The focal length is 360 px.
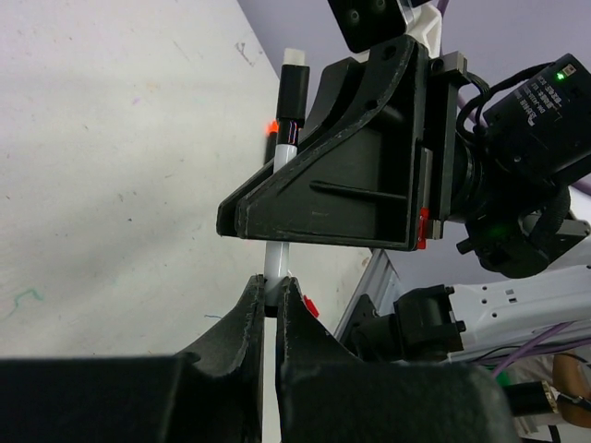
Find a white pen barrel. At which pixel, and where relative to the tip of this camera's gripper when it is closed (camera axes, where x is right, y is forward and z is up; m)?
(276, 262), offset (-0.001, -0.012, 0.010)

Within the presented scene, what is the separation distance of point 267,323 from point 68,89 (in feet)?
1.01

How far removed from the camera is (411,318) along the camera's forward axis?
0.45 meters

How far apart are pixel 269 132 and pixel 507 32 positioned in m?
0.42

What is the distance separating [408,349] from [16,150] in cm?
43.5

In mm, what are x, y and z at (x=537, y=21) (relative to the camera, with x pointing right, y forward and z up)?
(375, 565, 322)

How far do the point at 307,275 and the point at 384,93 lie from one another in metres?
0.37

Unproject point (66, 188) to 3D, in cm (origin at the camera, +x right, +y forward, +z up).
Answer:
(-17.5, 26.5, 2.6)

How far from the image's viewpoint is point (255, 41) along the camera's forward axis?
0.66 metres

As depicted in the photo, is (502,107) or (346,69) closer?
(346,69)

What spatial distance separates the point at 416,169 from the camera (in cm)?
16.5

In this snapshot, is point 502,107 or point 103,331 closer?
point 502,107

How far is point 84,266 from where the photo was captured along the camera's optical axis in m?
0.25

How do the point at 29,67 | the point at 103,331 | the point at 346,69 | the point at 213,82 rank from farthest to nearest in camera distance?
1. the point at 213,82
2. the point at 29,67
3. the point at 103,331
4. the point at 346,69

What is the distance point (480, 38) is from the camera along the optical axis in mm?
600

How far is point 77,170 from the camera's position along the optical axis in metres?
0.28

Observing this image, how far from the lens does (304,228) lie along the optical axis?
143mm

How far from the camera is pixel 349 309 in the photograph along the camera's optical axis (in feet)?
1.82
